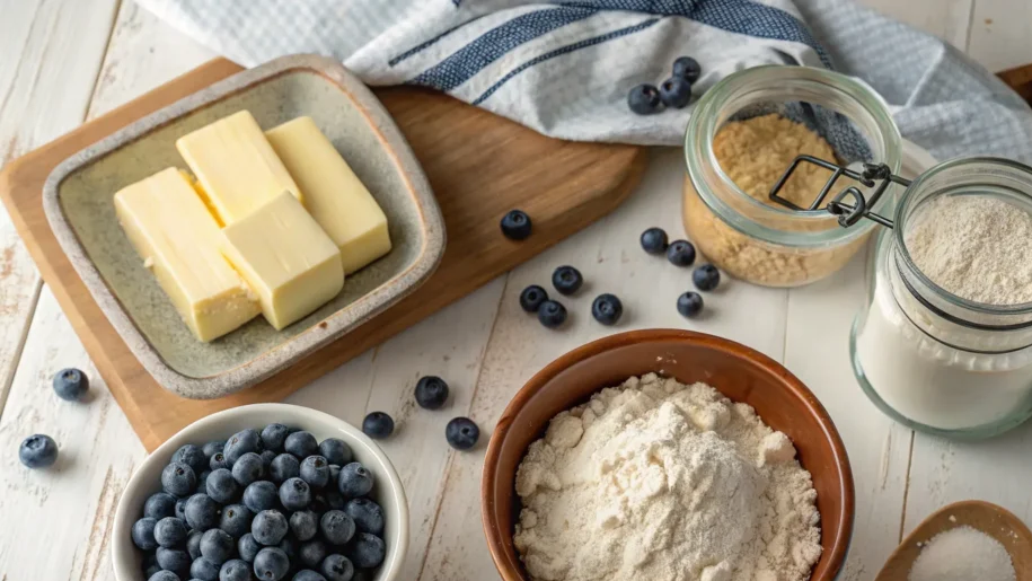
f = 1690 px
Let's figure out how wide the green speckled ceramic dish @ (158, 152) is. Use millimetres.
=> 130mm
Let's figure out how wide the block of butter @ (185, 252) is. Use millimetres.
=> 35mm
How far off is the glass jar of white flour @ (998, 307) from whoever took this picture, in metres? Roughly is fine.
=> 0.66m
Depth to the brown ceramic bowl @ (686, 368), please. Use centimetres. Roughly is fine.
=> 72cm
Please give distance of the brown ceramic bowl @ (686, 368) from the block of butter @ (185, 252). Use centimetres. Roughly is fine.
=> 23cm
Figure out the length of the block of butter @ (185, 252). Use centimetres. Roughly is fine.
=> 8cm
